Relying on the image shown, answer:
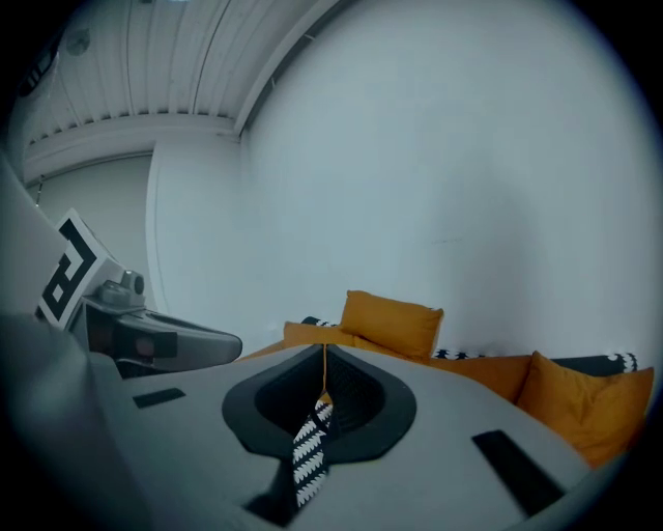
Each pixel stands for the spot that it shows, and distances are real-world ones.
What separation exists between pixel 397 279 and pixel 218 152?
84.26 inches

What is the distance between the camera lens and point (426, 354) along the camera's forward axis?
403 millimetres

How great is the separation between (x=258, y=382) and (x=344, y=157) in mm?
794

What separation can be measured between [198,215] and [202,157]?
680 millimetres

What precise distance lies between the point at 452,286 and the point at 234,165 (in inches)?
85.33

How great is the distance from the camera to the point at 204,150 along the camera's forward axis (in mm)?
1202

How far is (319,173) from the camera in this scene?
75.2 centimetres

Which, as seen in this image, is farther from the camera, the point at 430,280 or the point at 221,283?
the point at 221,283

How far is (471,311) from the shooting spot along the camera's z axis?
1.221 ft

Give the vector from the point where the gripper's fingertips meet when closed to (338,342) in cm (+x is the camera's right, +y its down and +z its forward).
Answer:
(3.7, 26.9, 50.6)

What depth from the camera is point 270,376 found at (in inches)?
2.36

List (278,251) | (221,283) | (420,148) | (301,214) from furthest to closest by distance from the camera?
(221,283) > (278,251) > (301,214) > (420,148)

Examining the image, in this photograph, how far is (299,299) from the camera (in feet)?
3.420

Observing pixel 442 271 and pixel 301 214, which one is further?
pixel 301 214

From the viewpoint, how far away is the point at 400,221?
1.677 feet

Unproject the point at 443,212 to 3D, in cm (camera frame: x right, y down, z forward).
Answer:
(34.4, -16.2, 40.3)

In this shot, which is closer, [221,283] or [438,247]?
[438,247]

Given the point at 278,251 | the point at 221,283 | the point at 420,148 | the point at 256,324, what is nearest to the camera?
the point at 420,148

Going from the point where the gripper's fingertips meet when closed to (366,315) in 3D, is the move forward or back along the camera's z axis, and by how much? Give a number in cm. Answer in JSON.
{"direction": "forward", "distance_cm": 42.7}

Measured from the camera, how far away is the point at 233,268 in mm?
1447

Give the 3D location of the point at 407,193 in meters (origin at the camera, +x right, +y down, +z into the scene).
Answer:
(0.260, -0.245, 0.474)

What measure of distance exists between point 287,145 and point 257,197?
1.963ft

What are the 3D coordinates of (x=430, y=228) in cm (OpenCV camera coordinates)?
(31.6, -11.7, 44.2)

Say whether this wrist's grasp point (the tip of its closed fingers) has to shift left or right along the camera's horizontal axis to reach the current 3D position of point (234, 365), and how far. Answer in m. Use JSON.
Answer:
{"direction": "left", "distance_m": 0.043}

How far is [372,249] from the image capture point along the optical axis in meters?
0.609

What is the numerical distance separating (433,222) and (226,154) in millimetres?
2115

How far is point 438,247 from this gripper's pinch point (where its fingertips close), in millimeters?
485
